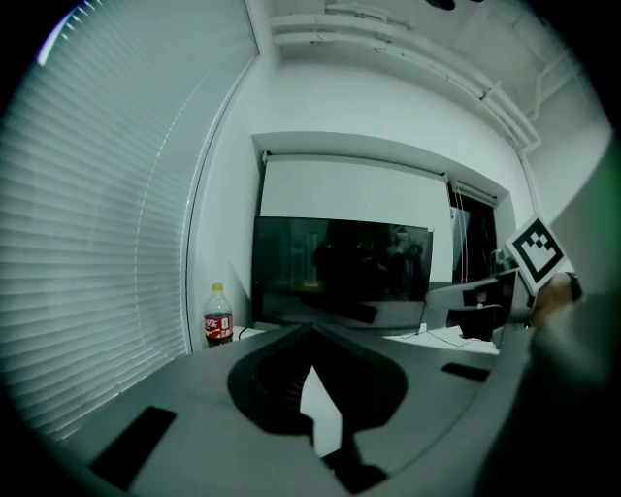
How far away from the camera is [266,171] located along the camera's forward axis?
0.848 m

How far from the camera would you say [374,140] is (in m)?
0.679

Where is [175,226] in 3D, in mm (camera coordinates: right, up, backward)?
(-411, 71, -355)

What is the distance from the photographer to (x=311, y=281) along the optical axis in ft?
1.501

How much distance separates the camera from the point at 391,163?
805 millimetres

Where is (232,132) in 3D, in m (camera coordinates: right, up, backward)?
(-0.353, 0.539, -0.521)

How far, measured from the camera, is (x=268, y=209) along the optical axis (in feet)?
2.708

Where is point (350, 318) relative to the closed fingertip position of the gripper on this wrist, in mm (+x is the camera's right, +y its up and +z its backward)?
(129, -175, -339)

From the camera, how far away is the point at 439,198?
771mm

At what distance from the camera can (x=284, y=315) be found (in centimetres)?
46.7

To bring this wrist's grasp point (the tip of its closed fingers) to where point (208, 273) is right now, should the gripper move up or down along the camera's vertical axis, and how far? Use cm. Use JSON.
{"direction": "down", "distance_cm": 3.4}

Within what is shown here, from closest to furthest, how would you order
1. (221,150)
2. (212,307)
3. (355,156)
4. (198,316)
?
(212,307)
(198,316)
(221,150)
(355,156)

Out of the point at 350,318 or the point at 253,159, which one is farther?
the point at 253,159

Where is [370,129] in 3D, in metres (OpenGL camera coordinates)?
(0.347, 0.688, -0.664)

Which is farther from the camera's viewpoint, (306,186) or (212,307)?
(306,186)

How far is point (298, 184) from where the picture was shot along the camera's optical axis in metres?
0.825

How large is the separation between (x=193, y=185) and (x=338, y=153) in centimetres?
82.0

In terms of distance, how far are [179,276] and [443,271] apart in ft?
4.329

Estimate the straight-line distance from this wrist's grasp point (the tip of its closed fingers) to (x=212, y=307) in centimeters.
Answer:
37.1

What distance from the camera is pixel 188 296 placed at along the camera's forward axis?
0.387m

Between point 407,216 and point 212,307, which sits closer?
point 212,307

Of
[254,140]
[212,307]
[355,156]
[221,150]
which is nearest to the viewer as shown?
[212,307]

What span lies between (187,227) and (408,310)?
797 millimetres

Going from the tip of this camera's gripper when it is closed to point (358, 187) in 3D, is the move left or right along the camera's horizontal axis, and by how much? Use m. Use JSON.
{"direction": "right", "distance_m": 0.281}

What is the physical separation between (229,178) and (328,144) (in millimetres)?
594

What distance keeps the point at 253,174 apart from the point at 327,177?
460 mm

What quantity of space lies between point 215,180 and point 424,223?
1116mm
